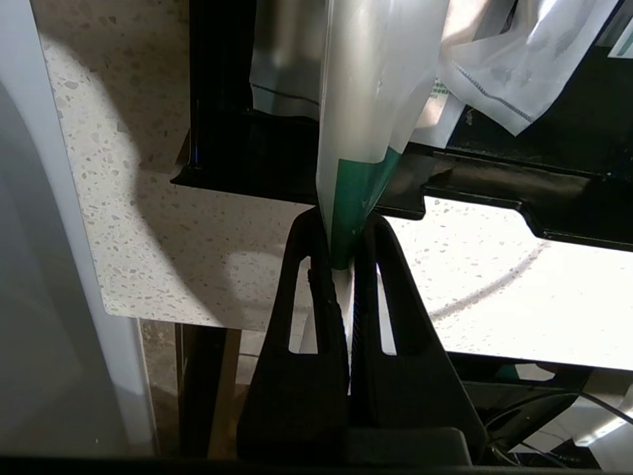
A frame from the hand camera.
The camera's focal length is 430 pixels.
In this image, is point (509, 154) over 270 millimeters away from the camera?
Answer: no
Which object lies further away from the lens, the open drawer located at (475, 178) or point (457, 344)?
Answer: point (457, 344)
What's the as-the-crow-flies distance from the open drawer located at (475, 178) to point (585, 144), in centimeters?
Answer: about 5.2 centimeters
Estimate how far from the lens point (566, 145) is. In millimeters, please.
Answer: about 178 millimeters
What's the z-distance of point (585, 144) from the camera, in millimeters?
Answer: about 178 millimeters
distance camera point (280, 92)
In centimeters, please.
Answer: about 17.1 centimeters
